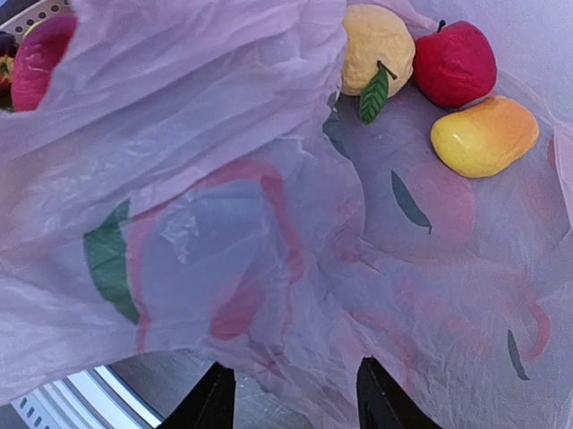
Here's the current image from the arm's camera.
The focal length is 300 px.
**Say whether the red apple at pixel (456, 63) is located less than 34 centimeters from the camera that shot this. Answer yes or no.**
yes

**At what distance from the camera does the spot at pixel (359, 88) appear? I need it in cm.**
approx. 19.0 centimeters

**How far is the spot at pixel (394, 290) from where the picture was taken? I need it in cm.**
approx. 20.0 centimeters

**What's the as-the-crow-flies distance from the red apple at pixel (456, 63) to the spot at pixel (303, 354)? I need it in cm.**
approx. 23.1 centimeters

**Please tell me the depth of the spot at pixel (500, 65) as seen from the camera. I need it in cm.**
approx. 25.9 centimeters

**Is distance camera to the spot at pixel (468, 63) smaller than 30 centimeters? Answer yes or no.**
yes

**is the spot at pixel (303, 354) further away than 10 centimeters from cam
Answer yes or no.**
yes

